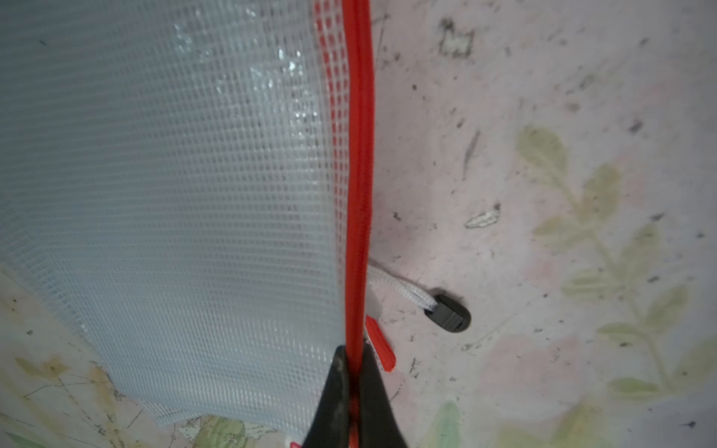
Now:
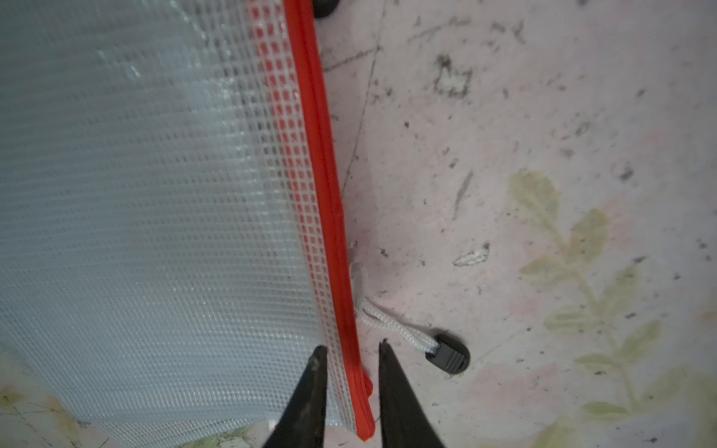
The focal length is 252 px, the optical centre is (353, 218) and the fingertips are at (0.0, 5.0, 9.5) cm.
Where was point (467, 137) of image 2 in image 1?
[472, 96]
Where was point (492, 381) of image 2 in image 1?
[510, 354]
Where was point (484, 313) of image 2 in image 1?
[498, 278]
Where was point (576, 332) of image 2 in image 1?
[596, 298]
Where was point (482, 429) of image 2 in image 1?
[503, 408]
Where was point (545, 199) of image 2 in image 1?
[553, 155]
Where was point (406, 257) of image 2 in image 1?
[418, 220]
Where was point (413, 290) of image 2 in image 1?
[426, 255]
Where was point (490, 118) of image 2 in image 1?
[494, 76]
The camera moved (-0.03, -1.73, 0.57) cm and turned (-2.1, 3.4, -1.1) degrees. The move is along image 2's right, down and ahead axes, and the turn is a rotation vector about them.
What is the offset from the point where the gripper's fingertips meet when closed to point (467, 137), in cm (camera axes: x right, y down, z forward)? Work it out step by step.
Match in image 1: (472, 96)
Lens distortion: small
With the camera's turn undone = (472, 96) rotated by (2.1, -3.4, 1.1) degrees = (459, 90)
Parallax in y = 90 - 137 = -47 px
Pixels from centre = 90 - 218 = -128 px
Depth = (focal length · move down - pixels from centre · move ahead) / parallax = (252 · (-1.73) - (-128) · 0.57) / (-47) = (-435.96 - (-72.96)) / (-47) = -363 / (-47) = 7.7 cm
Right of the camera ≈ 3.5 cm
Down from the camera ≈ -2.3 cm
From the fingertips = (right, down, depth) - fingertips = (3.5, -2.3, 7.7) - (0.0, 5.0, 9.5) = (3.5, -7.3, -1.8) cm
If I closed now, would that point be between the fingertips? no
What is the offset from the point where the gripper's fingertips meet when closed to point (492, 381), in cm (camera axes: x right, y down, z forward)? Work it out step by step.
Match in image 1: (510, 354)
Lens distortion: small
With the camera's turn undone = (510, 354) rotated by (2.1, -3.4, 1.1) degrees = (485, 341)
Parallax in y = 341 - 381 = -40 px
Pixels from centre = 341 - 218 = 123 px
Depth = (focal length · move down - pixels from centre · move ahead) / parallax = (252 · (-1.73) - 123 · 0.57) / (-40) = (-435.96 - 70.11) / (-40) = -506.07 / (-40) = 12.7 cm
Right of the camera ≈ 7.0 cm
Down from the camera ≈ 7.8 cm
From the fingertips = (right, down, depth) - fingertips = (7.0, 7.8, 12.7) - (0.0, 5.0, 9.5) = (7.0, 2.8, 3.2) cm
If I closed now, would that point be between the fingertips? no
